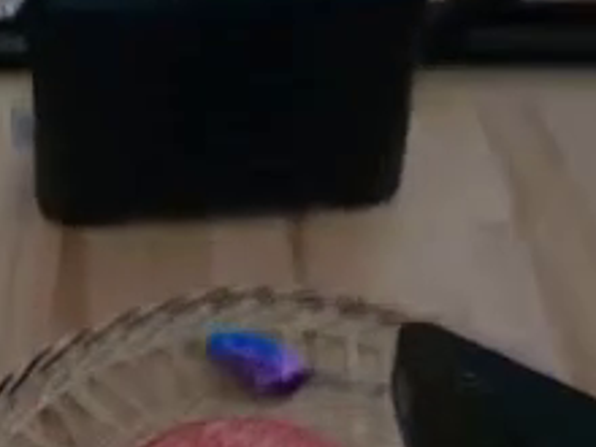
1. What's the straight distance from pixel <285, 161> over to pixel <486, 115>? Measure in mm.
187 mm.
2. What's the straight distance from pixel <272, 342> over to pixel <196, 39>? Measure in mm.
164 mm.
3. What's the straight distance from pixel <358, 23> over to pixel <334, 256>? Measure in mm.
138 mm.
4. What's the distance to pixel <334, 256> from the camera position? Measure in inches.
21.1 in.
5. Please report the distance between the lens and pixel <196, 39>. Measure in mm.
461 mm.
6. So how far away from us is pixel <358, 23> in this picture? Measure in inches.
18.8 in.
